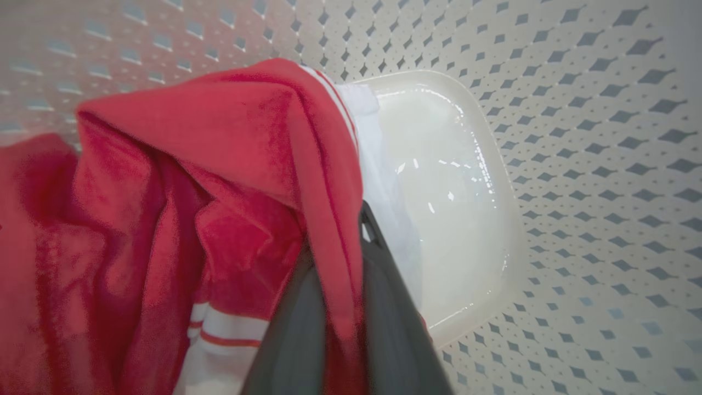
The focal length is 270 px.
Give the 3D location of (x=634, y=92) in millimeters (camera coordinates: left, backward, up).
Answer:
(-104, -92, 36)

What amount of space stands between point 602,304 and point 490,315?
6.3 centimetres

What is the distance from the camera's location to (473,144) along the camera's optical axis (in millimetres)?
177

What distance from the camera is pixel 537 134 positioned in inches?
5.33

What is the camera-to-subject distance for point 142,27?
82mm

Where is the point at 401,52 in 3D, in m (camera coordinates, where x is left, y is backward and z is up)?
(-0.028, -0.145, 0.075)

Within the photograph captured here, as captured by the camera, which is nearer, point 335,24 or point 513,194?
point 335,24

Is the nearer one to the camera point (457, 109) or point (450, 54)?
point (450, 54)

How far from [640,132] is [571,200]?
45mm

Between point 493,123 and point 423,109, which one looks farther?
point 423,109

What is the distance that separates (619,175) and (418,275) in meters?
0.117

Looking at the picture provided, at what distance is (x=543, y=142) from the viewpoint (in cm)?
13.5

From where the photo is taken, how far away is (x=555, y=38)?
0.343ft

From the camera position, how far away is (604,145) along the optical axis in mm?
109

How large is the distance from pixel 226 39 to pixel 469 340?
0.680 ft

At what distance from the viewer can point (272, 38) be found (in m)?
0.108

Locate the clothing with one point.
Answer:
(219, 164)

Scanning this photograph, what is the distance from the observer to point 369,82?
169 mm

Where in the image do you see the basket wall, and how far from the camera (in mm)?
[576, 164], 124 mm
